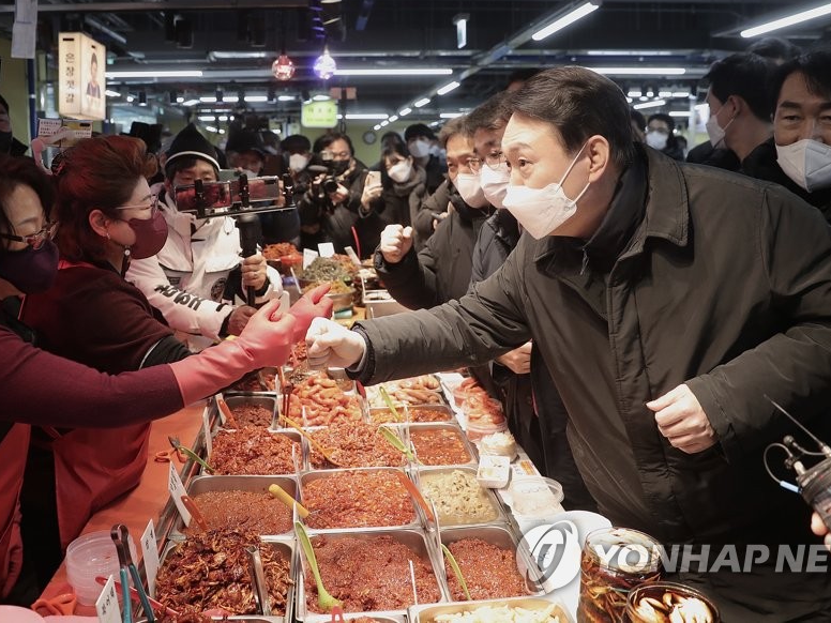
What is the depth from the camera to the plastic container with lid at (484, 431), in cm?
296.5
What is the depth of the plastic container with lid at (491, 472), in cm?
246.9
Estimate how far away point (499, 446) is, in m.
2.80
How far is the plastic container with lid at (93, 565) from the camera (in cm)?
195.0
